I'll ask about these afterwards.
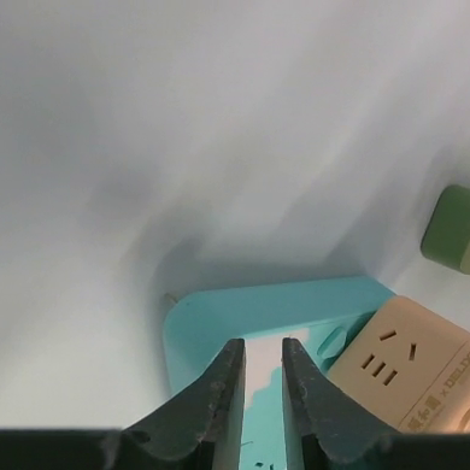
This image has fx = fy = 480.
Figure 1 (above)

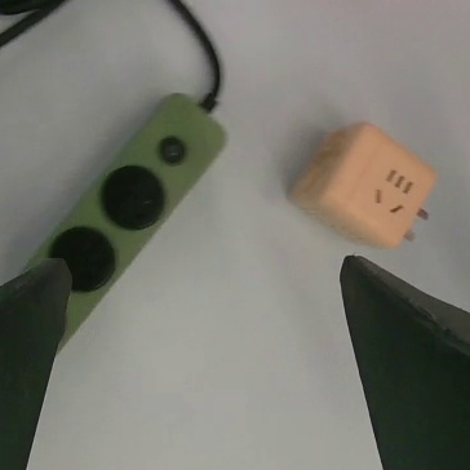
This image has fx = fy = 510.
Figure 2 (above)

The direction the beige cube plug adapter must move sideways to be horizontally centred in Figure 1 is left.
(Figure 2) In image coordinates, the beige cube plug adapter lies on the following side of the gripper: right.
